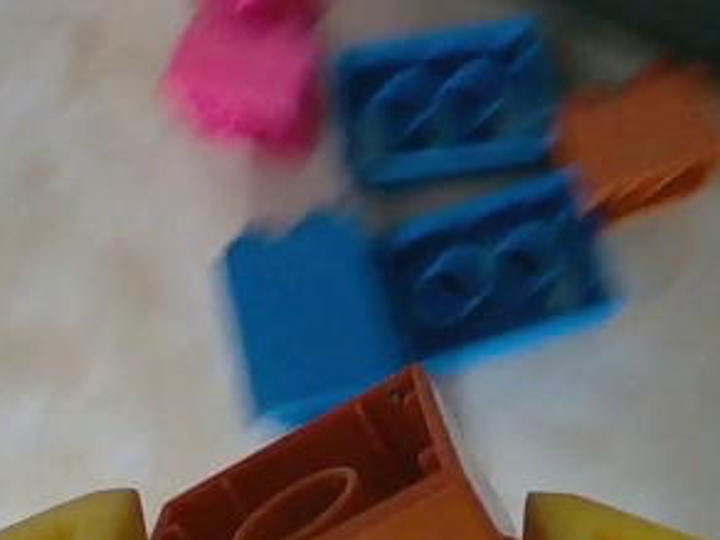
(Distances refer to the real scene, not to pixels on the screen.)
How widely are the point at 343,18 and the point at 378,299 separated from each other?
0.089m

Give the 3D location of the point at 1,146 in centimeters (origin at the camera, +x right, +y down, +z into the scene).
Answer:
(-9.9, -3.4, 26.0)

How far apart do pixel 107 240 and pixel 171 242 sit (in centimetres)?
1.8

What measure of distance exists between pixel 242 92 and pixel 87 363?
0.080 metres

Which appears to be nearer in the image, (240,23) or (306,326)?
(306,326)

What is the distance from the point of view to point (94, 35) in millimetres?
265

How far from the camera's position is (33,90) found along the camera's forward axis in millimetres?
263

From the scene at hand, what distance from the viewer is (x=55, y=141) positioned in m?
0.258

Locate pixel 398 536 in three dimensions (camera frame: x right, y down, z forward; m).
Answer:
(0.003, 0.020, 0.074)

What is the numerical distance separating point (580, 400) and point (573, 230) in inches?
1.59

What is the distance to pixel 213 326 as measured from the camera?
9.49 inches

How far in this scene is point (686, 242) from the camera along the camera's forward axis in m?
0.231

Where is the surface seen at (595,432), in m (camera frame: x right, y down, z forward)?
(0.052, 0.036, 0.224)

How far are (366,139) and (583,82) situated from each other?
0.059 m

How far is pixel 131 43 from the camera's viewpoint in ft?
0.861

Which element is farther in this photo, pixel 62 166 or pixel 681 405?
pixel 62 166

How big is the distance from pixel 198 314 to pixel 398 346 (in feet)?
0.194

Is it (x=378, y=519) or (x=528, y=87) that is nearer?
(x=378, y=519)

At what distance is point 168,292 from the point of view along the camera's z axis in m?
0.245

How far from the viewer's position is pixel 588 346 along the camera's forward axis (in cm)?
22.8

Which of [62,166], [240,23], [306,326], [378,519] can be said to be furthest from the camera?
[62,166]

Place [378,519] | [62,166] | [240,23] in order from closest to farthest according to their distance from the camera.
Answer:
[378,519], [240,23], [62,166]

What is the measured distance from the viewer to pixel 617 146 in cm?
20.6
